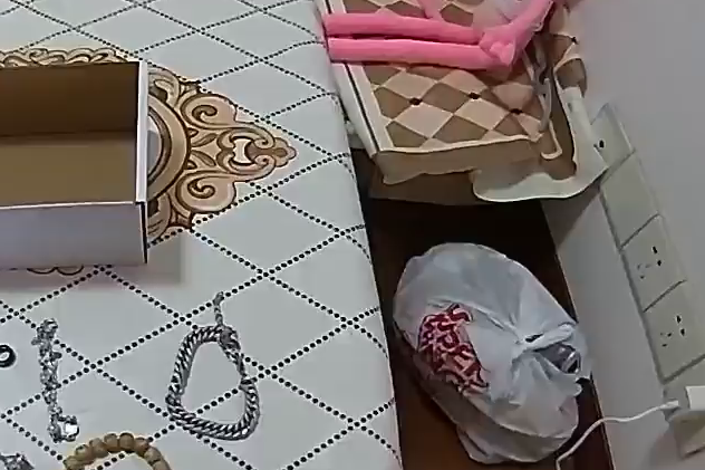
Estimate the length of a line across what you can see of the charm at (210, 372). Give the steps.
Actual size ≈ 5.1 cm
Opposite edges: (168, 388), (245, 360)
Apparent size = √((245 − 168)² + (388 − 360)²) = 82 px
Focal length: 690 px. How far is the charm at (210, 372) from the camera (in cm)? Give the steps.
Distance from the camera = focal length × actual size ÷ apparent size = 690 × 5.1 ÷ 82 = 42.9 cm
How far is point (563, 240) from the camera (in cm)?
92.0
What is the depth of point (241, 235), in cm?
46.8
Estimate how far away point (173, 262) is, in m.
0.454
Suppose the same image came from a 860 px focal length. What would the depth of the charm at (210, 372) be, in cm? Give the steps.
Distance from the camera = focal length × actual size ÷ apparent size = 860 × 5.1 ÷ 82 = 53.5 cm
